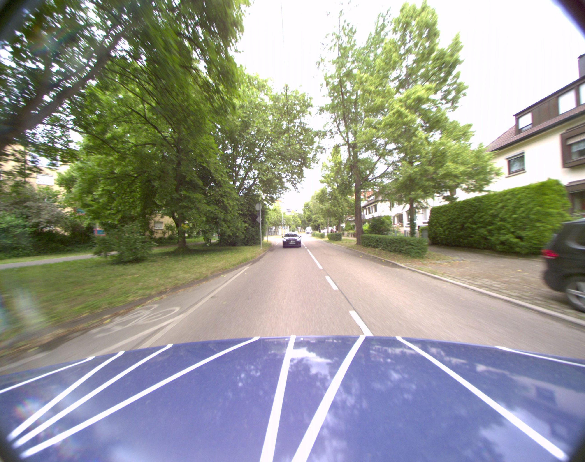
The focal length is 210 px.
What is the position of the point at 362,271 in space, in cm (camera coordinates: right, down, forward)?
(272, 151, 809)

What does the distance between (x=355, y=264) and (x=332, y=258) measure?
2.41 metres

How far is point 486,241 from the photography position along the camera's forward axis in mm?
10201

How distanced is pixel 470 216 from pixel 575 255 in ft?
29.3

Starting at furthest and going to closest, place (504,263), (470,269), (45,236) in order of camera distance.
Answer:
(45,236)
(504,263)
(470,269)

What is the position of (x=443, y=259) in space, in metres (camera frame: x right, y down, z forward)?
(6.86, 1.22, 9.40)

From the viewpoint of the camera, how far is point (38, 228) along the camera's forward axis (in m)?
15.9

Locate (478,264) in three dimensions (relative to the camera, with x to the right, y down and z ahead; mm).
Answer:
(7431, 1249, 8253)

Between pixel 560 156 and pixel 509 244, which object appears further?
pixel 560 156

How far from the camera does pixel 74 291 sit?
5.51 m

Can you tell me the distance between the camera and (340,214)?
83.5 ft

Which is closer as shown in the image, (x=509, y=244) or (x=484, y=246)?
(x=509, y=244)

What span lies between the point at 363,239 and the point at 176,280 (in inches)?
483

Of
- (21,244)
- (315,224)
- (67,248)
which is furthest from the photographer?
(315,224)

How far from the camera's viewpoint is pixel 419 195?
7265mm

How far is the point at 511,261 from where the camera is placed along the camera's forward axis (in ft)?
28.5

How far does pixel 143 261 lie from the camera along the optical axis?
943 centimetres

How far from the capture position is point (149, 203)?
1355cm

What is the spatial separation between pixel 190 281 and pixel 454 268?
31.4 ft

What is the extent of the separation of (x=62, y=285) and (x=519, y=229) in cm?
1632

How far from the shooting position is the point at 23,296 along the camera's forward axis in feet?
16.4

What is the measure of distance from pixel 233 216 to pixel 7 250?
15760 mm

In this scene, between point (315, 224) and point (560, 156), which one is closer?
point (560, 156)
